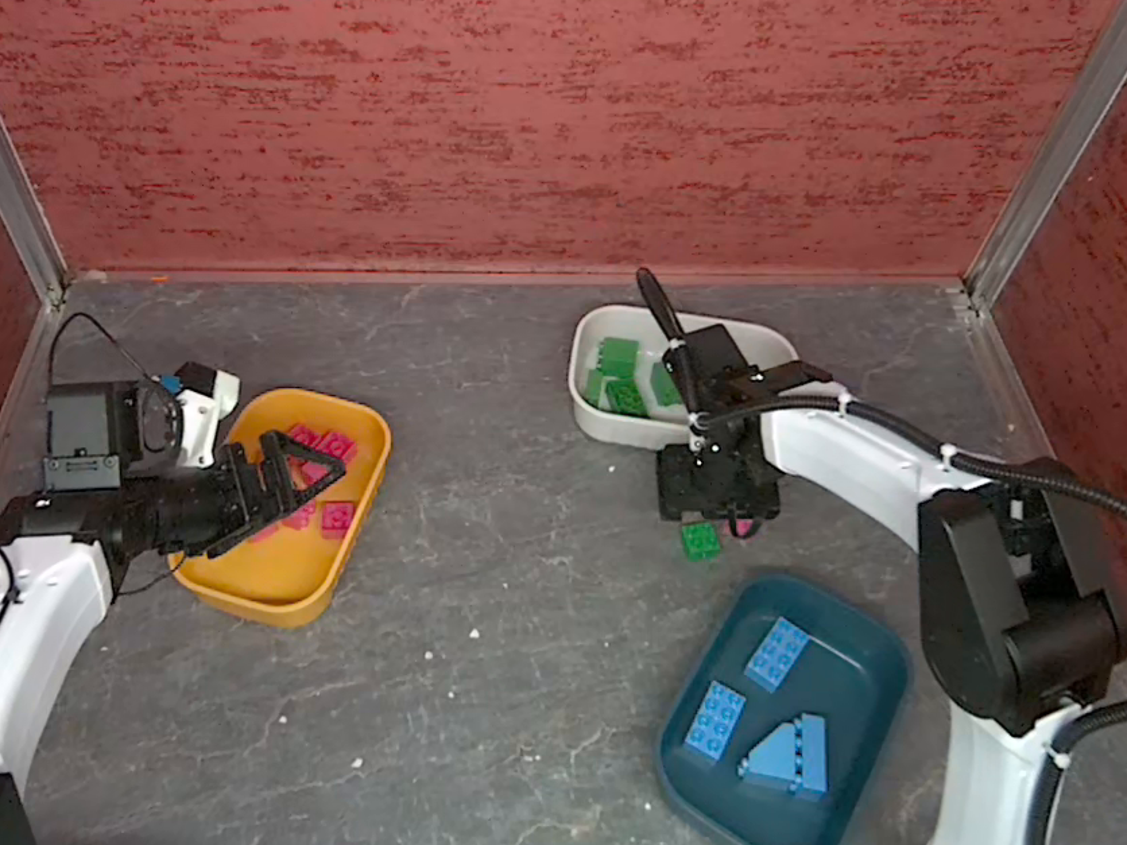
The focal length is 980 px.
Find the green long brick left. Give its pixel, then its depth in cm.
(611, 391), 111.8 cm
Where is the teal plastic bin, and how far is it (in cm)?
(854, 669), 91.5 cm
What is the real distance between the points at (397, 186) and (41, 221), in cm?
44.8
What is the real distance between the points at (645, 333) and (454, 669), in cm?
47.0
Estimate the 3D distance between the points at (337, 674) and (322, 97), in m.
0.61
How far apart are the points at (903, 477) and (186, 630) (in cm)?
66.9
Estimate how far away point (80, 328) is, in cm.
119.8
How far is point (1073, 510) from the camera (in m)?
0.55
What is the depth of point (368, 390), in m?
1.13
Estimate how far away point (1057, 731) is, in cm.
56.1
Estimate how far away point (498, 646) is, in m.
0.93
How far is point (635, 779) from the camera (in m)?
0.85
